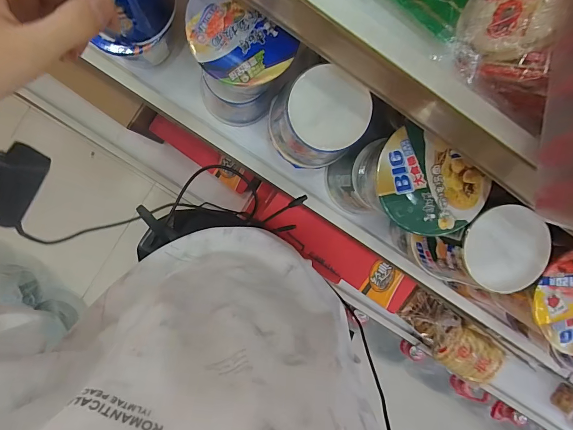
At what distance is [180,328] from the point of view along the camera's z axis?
0.262 metres

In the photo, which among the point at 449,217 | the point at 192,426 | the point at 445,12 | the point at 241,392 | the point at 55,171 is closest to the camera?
the point at 192,426

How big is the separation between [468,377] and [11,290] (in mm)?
1572

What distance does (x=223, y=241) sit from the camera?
47.7 cm

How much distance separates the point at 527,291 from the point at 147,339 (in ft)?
1.579

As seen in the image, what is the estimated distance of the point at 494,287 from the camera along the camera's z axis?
1.488ft

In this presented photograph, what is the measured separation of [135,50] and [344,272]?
1.755 ft

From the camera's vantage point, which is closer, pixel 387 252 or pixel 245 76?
pixel 245 76

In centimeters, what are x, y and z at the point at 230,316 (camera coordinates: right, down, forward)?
(-5.3, 9.5, 30.9)

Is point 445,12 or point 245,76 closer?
point 445,12

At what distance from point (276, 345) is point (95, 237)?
1398 millimetres

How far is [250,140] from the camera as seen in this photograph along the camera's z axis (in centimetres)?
61.4

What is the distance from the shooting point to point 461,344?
996 mm

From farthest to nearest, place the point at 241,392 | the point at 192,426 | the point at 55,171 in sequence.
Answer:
1. the point at 55,171
2. the point at 241,392
3. the point at 192,426

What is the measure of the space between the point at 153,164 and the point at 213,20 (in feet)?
2.175

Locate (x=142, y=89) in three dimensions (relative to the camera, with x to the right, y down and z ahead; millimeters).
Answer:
(-249, -216, 558)

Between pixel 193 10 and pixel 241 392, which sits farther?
pixel 193 10

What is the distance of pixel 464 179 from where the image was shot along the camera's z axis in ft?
1.437

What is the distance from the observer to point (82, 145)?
139.4 cm

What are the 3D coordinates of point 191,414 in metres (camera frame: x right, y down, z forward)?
(-0.056, 0.116, 0.191)

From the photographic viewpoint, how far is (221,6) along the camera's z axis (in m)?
0.384

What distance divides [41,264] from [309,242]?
1.283 m

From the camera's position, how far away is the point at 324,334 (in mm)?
356
